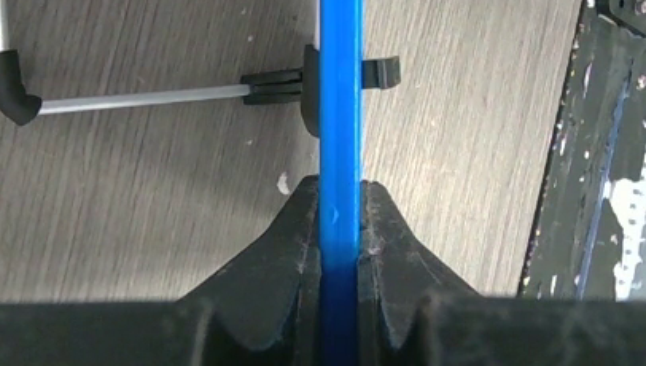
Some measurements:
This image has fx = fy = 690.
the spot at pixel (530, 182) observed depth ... 42.7 cm
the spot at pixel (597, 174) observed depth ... 46.7 cm
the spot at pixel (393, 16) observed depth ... 33.8 cm
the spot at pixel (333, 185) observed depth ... 9.7 cm
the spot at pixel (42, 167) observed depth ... 25.3 cm
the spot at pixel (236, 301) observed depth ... 8.3 cm
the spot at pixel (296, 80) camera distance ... 30.0 cm
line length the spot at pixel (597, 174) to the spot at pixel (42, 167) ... 36.1 cm
